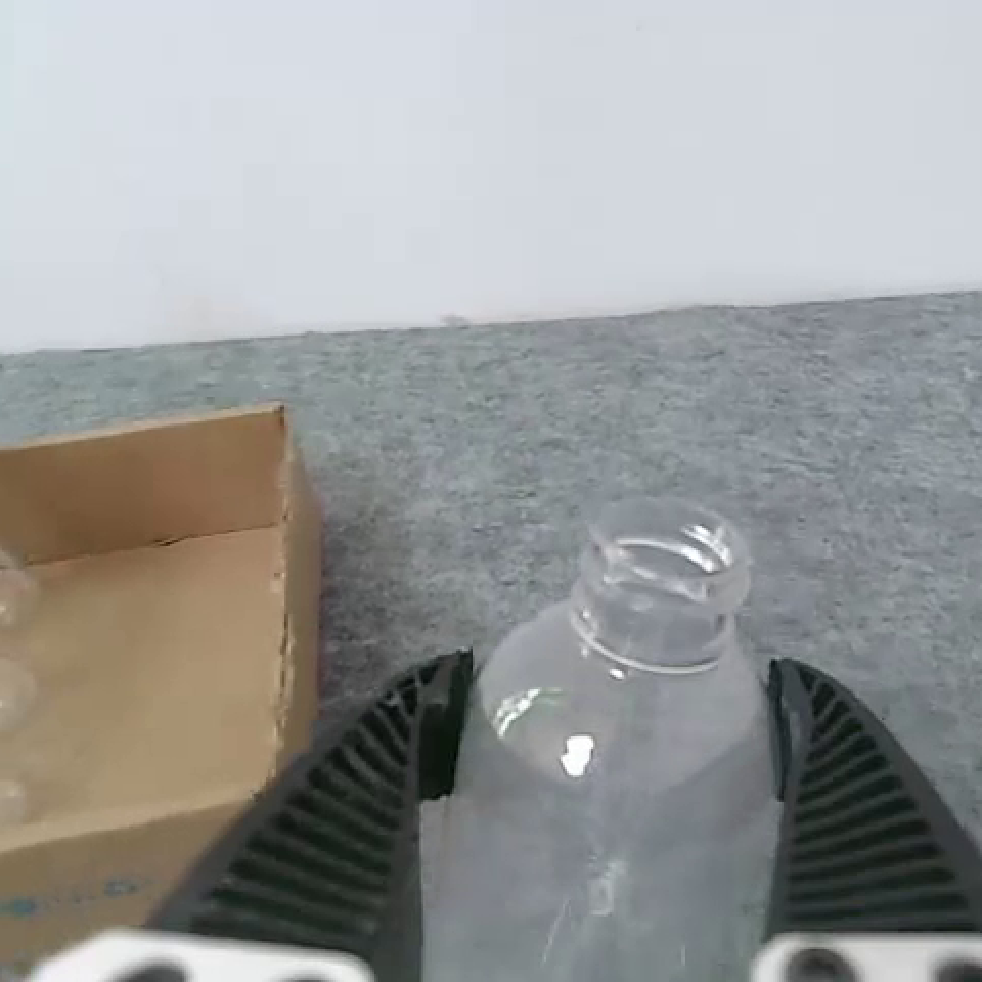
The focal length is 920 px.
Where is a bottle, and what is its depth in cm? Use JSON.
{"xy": [610, 833], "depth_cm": 11.5}
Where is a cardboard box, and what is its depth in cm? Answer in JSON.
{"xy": [168, 537], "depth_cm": 37.6}
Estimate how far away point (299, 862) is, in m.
0.09
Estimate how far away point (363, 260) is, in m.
0.48
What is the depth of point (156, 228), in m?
0.47
